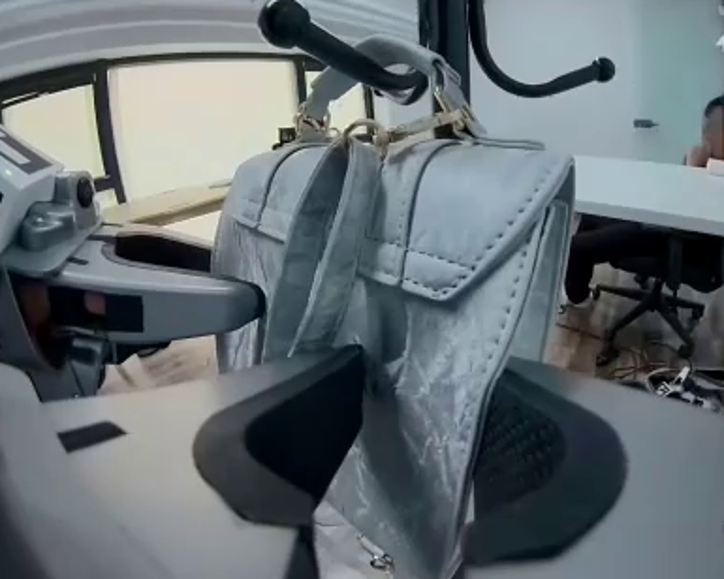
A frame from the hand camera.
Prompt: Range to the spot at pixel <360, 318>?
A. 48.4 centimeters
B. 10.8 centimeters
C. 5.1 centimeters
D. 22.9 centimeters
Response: B.

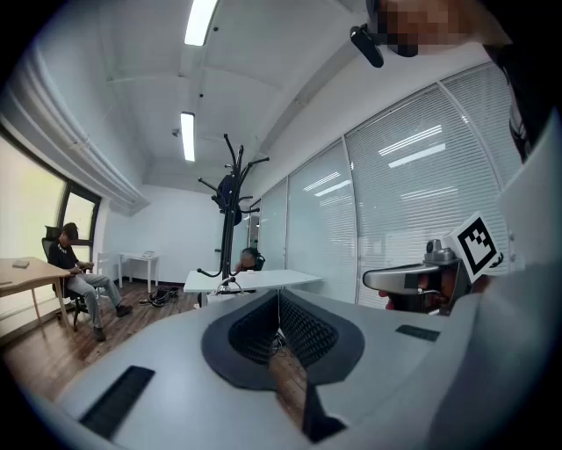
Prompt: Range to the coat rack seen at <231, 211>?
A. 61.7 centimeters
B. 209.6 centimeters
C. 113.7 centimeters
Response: A.

